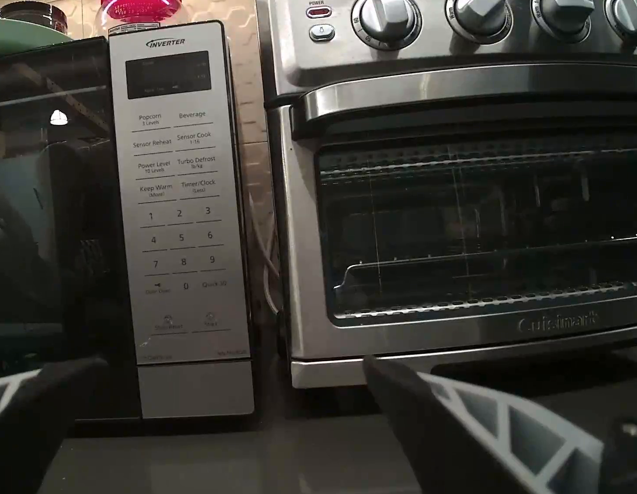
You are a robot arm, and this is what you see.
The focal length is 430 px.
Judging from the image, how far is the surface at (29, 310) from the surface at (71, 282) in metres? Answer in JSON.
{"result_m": 0.041}
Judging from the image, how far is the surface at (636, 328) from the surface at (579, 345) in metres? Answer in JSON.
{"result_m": 0.055}
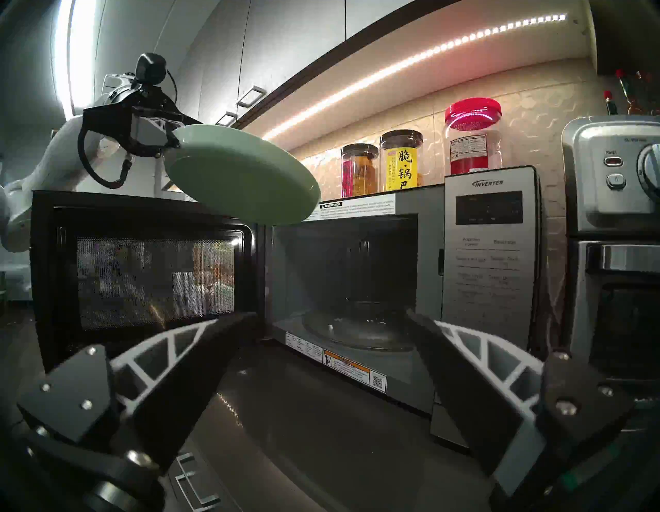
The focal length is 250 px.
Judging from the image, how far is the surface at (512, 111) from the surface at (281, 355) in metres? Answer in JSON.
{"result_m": 0.756}
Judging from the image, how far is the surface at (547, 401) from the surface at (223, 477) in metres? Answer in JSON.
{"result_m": 0.295}
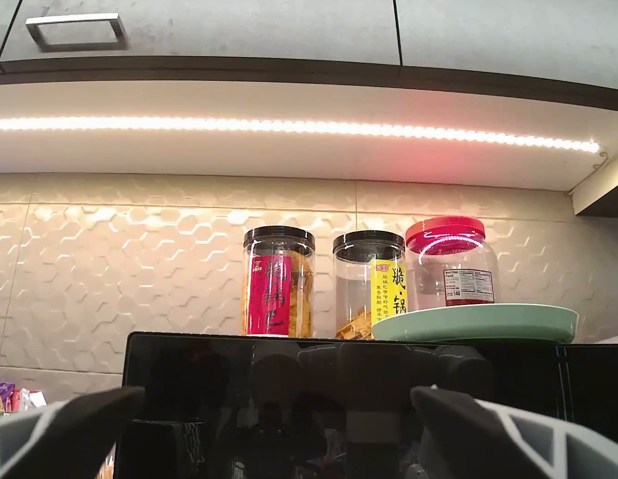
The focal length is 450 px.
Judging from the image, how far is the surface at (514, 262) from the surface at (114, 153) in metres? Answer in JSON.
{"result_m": 0.728}
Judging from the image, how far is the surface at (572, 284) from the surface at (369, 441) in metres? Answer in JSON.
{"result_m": 0.660}
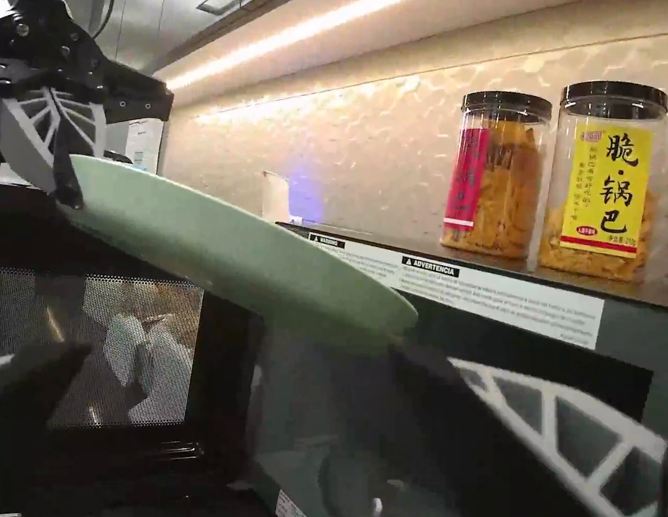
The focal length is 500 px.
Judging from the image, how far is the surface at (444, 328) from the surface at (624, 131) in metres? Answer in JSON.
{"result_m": 0.242}
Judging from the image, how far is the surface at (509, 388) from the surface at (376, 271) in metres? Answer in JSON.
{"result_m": 0.328}
